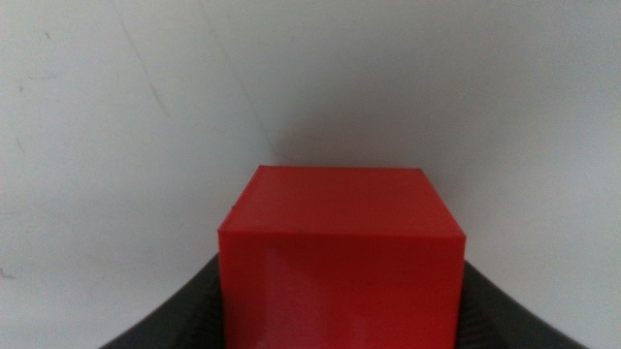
[request] what depth is the red cube at 339,257 at
A rough figure will do.
[reply] 0.09m
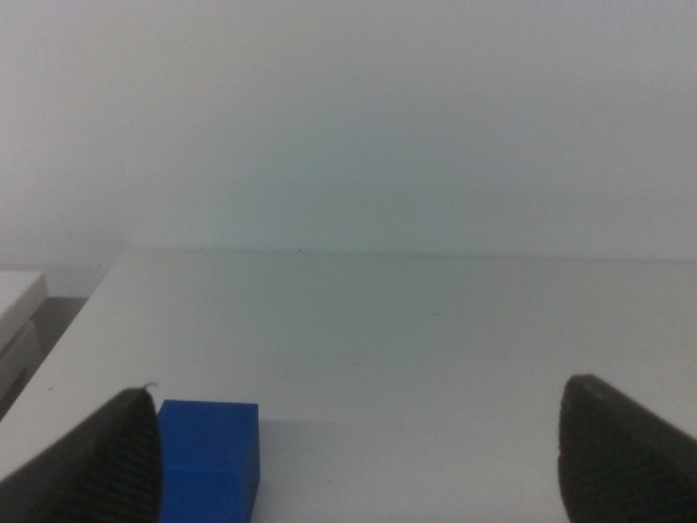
[request] what depth is the blue cube at 208,456 at
A rough figure will do.
[reply] 0.31m
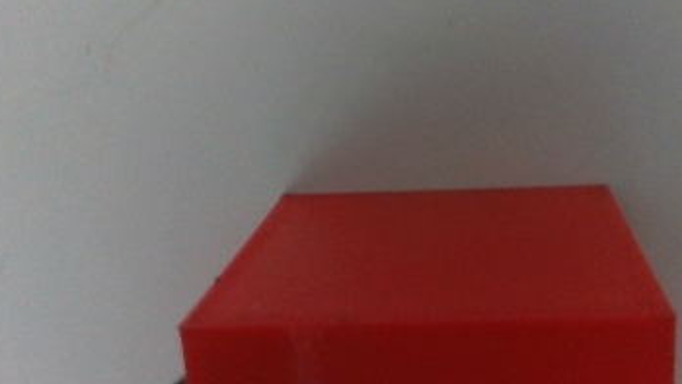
[request] what depth is the red cube at 427,371 at
A rough figure will do.
[reply] 0.09m
